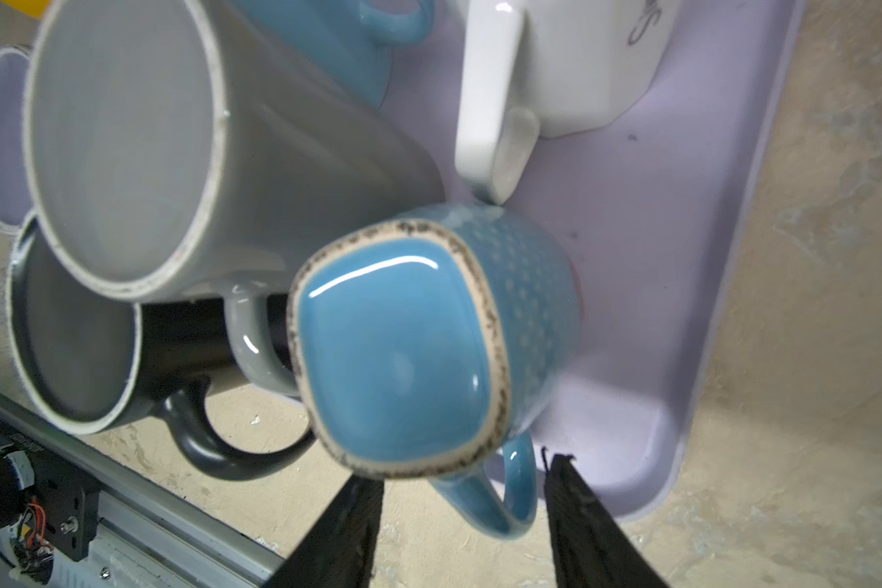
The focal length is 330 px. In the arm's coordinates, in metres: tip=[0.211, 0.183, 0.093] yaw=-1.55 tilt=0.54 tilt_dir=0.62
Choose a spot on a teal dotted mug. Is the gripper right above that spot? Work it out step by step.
Teal dotted mug: at (403, 351)
Where the gripper would land: (461, 478)
Offset right in the image ≈ -0.002 m
Offset up in the image ≈ 0.040 m
Image right, in the arm's axes = (cos(yaw), sin(yaw)) = (cos(-1.55), sin(-1.55)) = (0.021, -1.000)
Image up, in the arm's axes = (-sin(yaw), cos(yaw)) = (1.000, 0.021)
Move = offset right × image right + offset up × image up = -0.002 × (0.021, -1.000) + 0.040 × (1.000, 0.021) = (0.040, 0.003) m
Goal = tip + move = (0.211, 0.183) + (0.040, 0.003) = (0.251, 0.186) m
Distance to move = √(0.040² + 0.003²) = 0.040 m
Lined up (within 0.02 m)? 0.040 ≥ 0.02, so no
